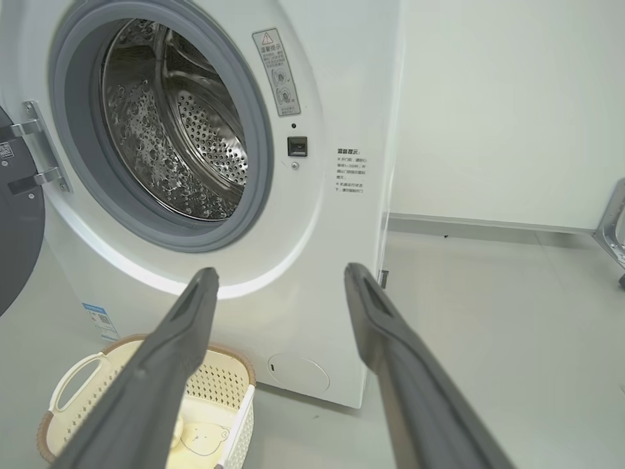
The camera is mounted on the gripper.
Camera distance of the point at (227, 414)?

54.7 centimetres

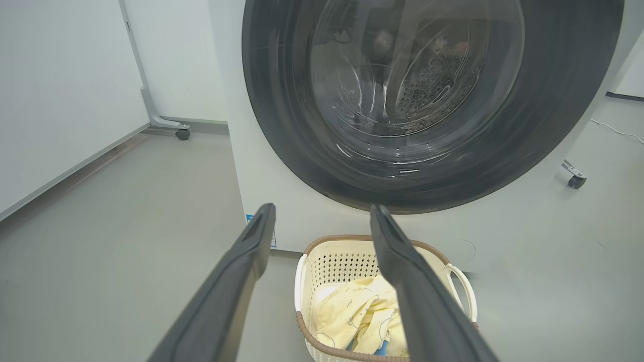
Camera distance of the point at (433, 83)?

40.4 centimetres

